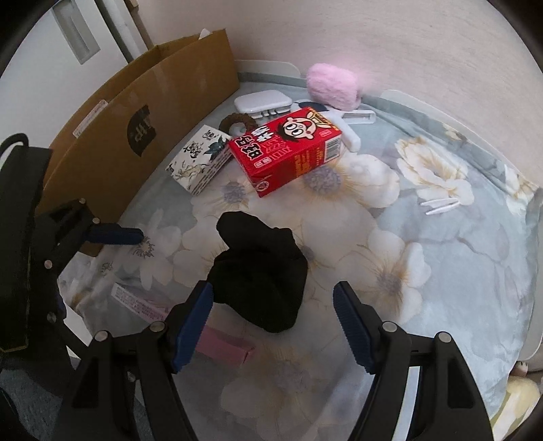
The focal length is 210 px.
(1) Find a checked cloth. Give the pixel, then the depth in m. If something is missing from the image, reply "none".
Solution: none
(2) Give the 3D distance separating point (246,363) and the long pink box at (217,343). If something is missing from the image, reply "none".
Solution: The distance from point (246,363) to the long pink box at (217,343) is 0.024 m.
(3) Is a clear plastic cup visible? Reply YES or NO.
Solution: NO.
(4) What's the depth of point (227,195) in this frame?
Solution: Relative to the camera, point (227,195) sits at a depth of 0.176 m.
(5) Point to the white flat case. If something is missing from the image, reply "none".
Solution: (262,101)
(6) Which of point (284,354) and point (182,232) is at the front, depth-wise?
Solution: The nearer to the camera, of point (284,354) and point (182,232), is point (284,354).
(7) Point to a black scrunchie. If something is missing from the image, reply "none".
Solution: (261,271)
